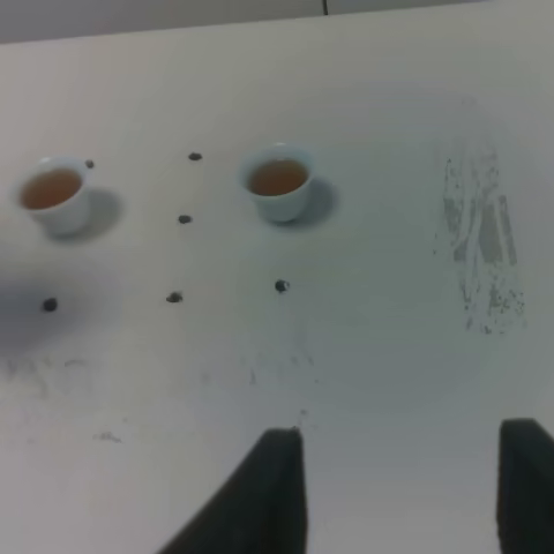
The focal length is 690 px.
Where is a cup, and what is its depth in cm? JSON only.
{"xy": [47, 193], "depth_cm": 49.8}
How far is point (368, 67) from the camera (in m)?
0.633
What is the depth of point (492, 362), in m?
0.415
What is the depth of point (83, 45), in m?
0.701
